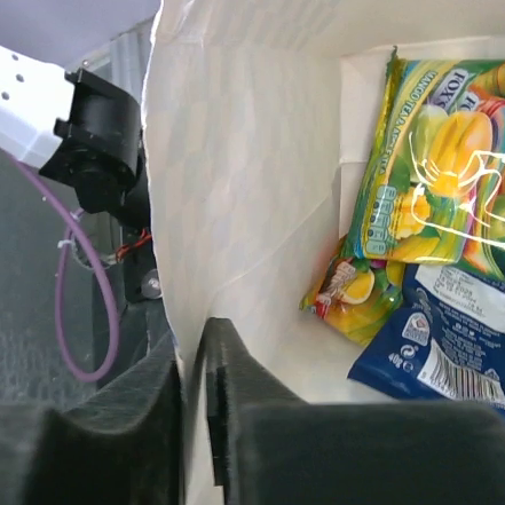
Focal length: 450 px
<question>Which side should the gripper move toward to decrease its distance from the yellow-green packet located at (460, 165)? Format: JSON</question>
<answer>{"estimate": "right"}</answer>
<question>To get the yellow-green packet located at (460, 165) over to the small orange pack located at (344, 293), would it have to go right or left in the image? Format: JSON</question>
<answer>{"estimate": "left"}</answer>
<question>Where is the small orange pack located at (344, 293) relative to the dark blue pack located at (472, 354) in the image, left or right? Format: JSON</question>
<answer>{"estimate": "left"}</answer>
<question>With respect to the small orange pack located at (344, 293), does the yellow-green packet located at (460, 165) appear down or up in the frame? Format: JSON</question>
<answer>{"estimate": "up"}</answer>
<question>Starting from the dark blue pack located at (472, 354), which way in the image do you go to reach the yellow-green packet located at (460, 165): up or down? Format: JSON</question>
<answer>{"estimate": "up"}</answer>
